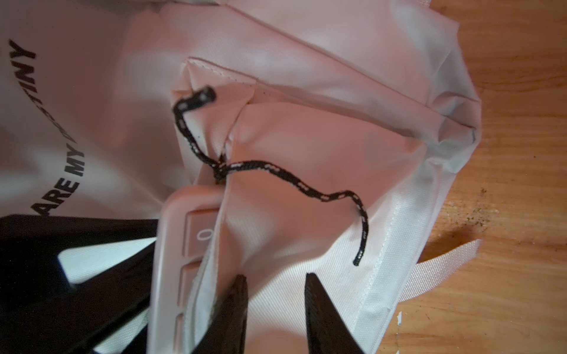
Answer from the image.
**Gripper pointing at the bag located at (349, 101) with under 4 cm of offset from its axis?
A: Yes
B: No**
B

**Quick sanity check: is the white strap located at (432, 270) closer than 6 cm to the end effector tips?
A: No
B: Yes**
A

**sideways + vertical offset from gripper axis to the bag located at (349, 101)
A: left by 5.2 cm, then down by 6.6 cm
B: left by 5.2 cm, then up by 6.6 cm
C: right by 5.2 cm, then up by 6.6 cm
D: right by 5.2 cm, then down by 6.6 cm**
C

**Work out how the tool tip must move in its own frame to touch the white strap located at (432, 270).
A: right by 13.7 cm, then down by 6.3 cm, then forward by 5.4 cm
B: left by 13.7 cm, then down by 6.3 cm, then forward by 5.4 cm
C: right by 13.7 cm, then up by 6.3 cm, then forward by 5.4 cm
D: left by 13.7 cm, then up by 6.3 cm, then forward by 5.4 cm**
A

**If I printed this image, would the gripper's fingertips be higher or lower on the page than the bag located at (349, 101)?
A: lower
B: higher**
A

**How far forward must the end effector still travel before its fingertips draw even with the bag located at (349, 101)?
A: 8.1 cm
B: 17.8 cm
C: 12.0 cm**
A

